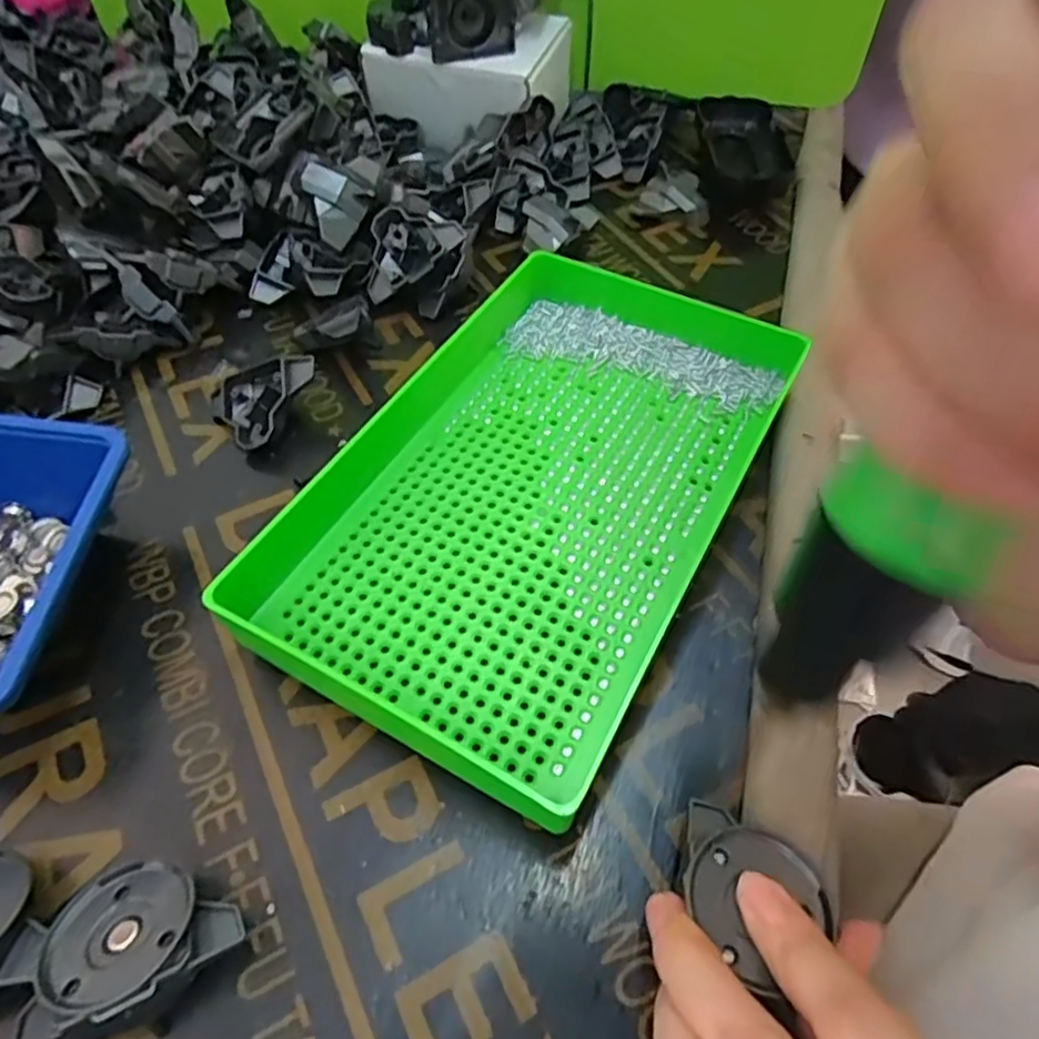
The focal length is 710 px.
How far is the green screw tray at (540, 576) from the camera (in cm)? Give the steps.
Endpoints: (609, 270), (378, 731)
Real size ≈ 22.4 cm
Apparent size = √((609 - 378)² + (731 - 270)²) = 516 px
Distance from the camera = focal length × real size / apparent size = 710 × 22.4 / 516 = 30.8 cm
